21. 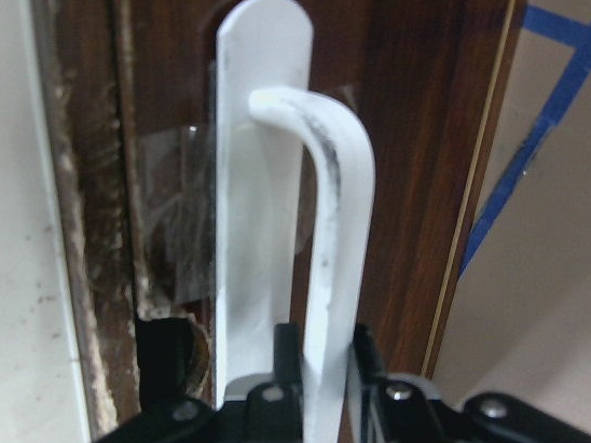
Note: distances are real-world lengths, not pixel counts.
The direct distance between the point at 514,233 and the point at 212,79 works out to 19 centimetres.
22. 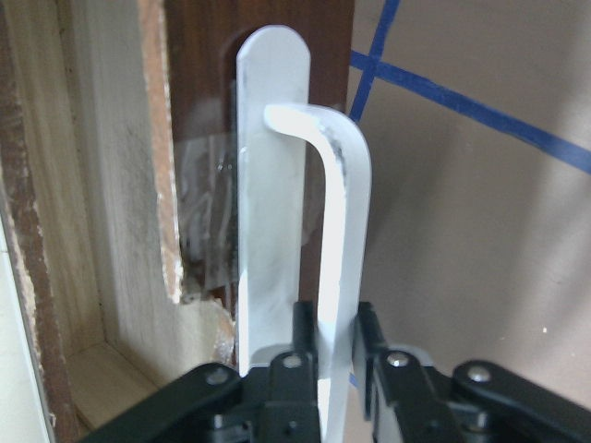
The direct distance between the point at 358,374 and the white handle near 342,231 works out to 5 centimetres.
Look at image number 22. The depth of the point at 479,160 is 25 centimetres.
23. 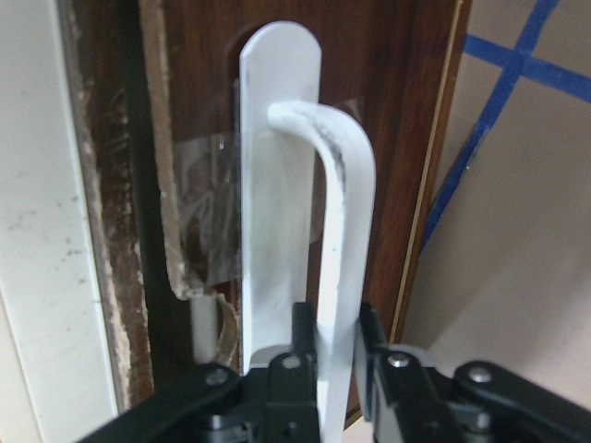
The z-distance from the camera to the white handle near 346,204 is 12 centimetres.
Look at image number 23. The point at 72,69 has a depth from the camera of 11 centimetres.
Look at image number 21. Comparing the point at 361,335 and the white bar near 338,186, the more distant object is the point at 361,335.
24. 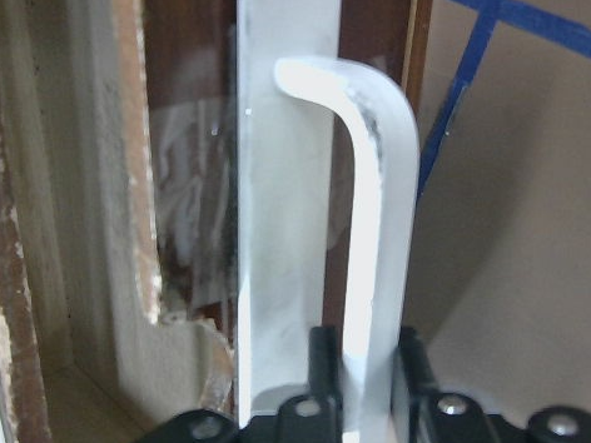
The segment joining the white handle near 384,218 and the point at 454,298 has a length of 20 centimetres.
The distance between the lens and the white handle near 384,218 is 12 centimetres.
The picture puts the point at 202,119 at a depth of 12 centimetres.
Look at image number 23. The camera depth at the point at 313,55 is 13 centimetres.
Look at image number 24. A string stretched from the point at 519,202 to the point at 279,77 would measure 18 centimetres.
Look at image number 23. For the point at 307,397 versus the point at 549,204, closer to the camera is the point at 307,397.
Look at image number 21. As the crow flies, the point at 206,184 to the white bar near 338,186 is 4 centimetres.
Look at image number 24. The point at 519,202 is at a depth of 26 centimetres.
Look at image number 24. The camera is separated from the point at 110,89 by 30 centimetres.
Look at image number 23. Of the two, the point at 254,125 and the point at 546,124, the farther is the point at 546,124.
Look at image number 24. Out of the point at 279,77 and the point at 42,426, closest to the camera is the point at 279,77.
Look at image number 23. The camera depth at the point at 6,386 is 14 centimetres.
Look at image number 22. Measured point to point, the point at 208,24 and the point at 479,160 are 19 centimetres apart.
